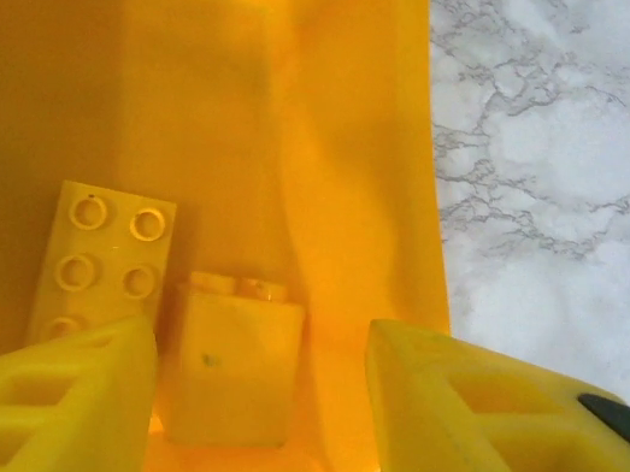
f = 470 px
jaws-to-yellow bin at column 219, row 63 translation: 0.02 meters left; 0.03 meters up; 0.10 meters forward
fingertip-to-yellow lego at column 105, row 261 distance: 0.05 meters
